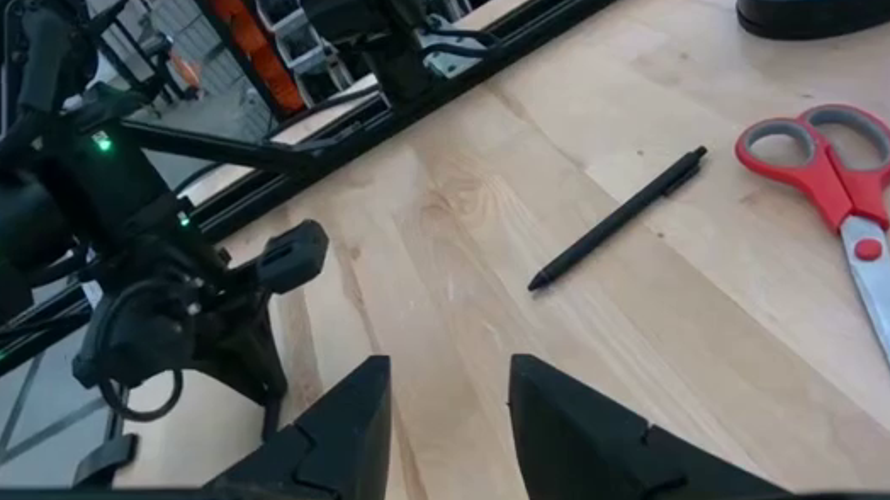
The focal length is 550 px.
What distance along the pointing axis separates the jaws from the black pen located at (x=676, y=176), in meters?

around 0.253m

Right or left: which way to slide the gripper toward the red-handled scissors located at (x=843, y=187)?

right

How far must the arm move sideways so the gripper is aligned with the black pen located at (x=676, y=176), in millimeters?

right 168mm

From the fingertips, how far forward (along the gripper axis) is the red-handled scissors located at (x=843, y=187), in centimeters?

around 18.6cm

